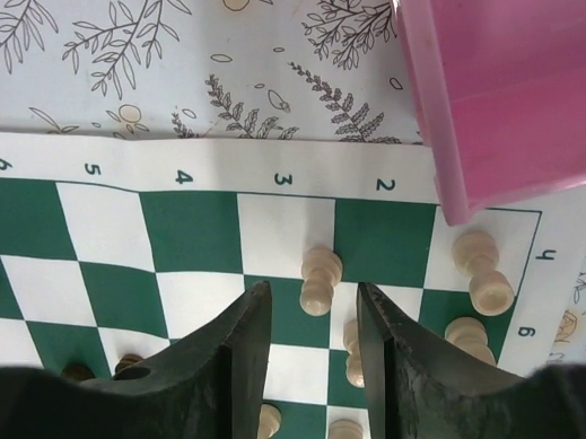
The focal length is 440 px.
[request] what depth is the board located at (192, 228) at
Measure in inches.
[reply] 7.1 in
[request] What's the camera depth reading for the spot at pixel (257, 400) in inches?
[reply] 4.7 in
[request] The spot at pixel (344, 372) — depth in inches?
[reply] 8.0 in
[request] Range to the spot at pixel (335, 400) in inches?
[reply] 8.4 in
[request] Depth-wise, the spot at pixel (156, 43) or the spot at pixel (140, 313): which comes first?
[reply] the spot at pixel (156, 43)
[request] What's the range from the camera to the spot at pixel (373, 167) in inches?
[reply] 6.2 in
